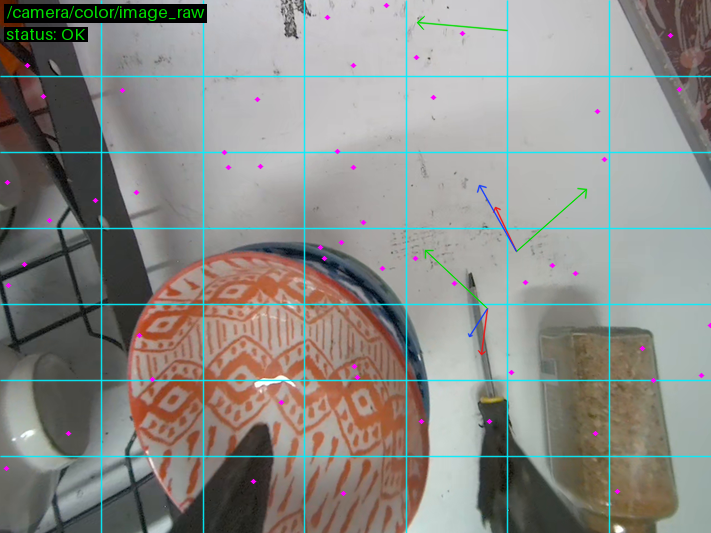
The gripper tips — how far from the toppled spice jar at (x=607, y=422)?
Roughly 16 cm.
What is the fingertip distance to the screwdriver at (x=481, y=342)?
Roughly 17 cm.
